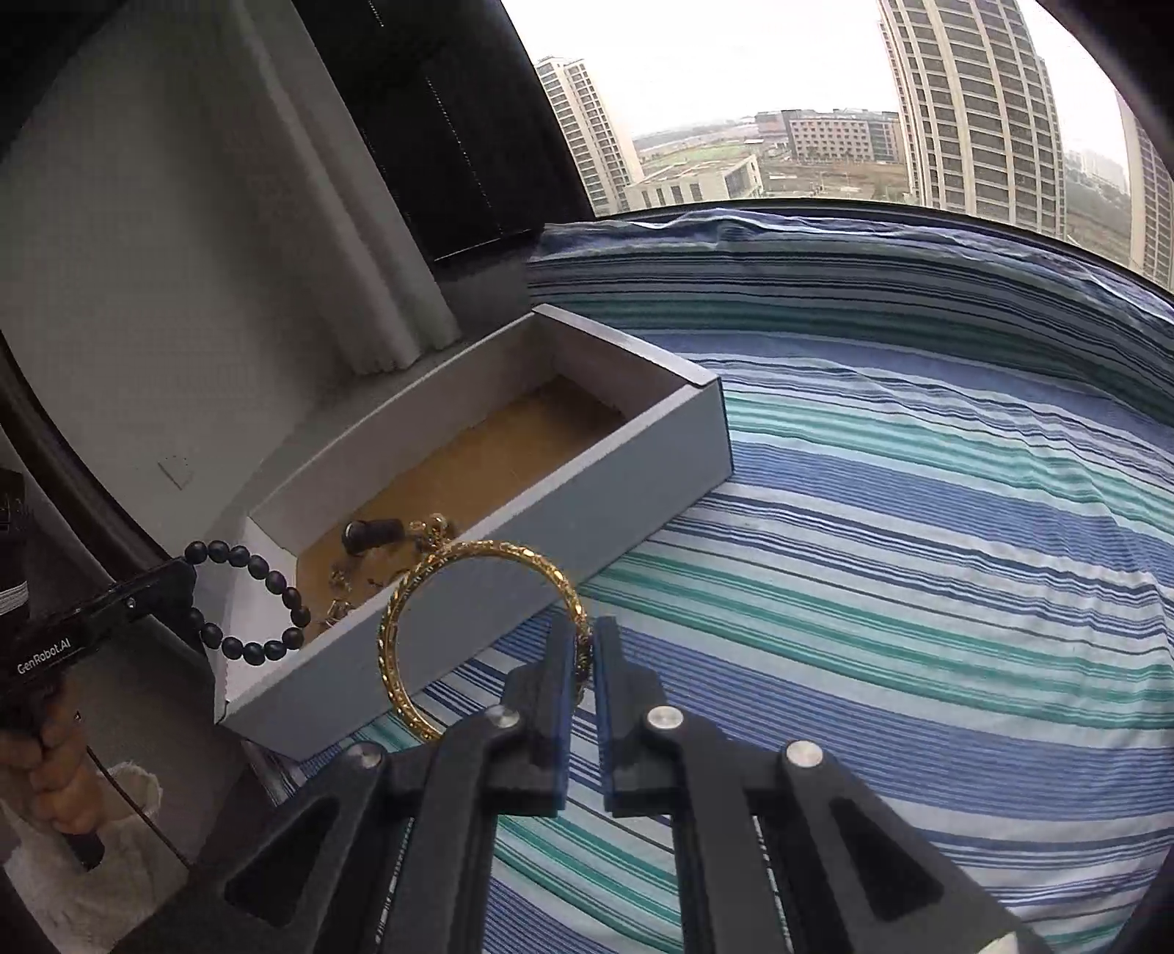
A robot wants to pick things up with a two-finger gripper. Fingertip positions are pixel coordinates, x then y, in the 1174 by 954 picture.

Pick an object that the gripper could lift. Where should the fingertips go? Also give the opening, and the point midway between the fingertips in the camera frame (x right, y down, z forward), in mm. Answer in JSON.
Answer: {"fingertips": [[384, 565], [395, 516]], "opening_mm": 72, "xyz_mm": [-210, 37, 465]}

